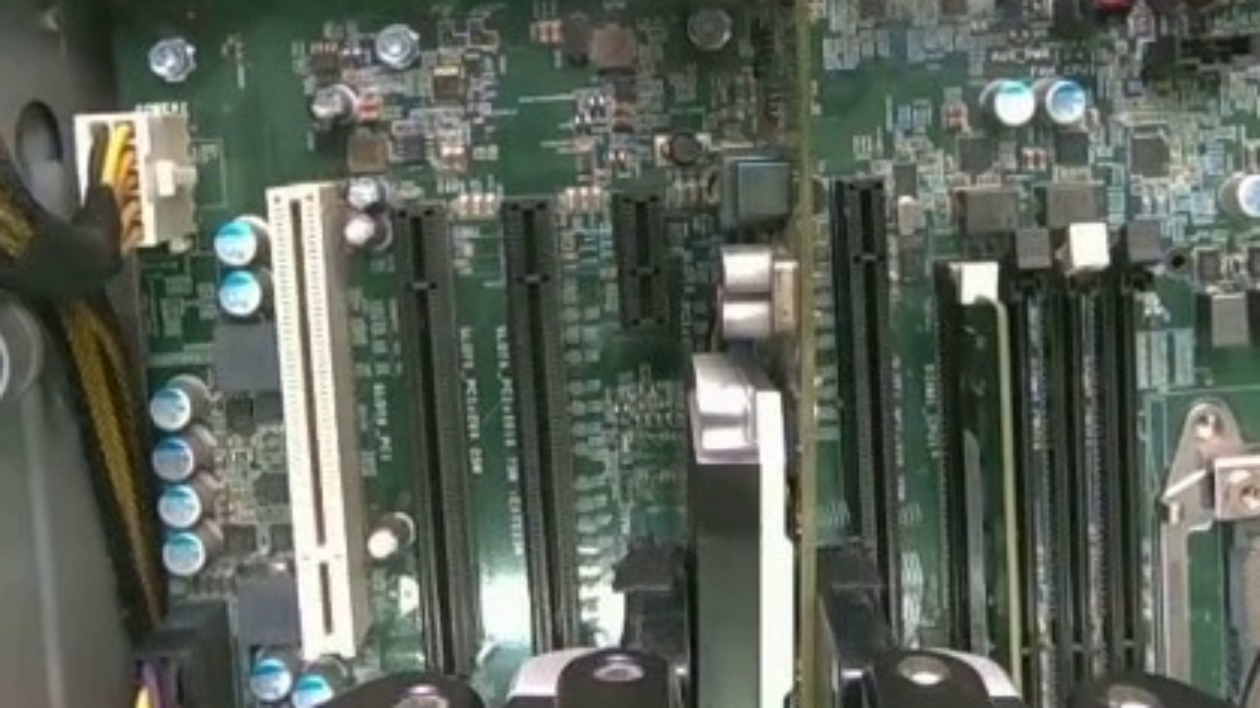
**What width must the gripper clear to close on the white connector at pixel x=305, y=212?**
13 mm.

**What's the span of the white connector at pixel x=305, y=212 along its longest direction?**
86 mm.

